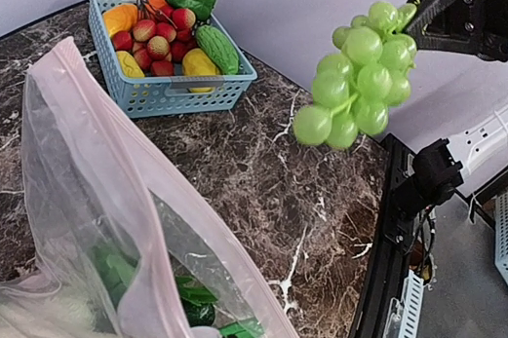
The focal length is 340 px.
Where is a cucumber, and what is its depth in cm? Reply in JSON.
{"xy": [215, 50], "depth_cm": 49.2}
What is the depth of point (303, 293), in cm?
38.9
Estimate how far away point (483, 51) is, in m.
0.176
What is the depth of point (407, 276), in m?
0.461
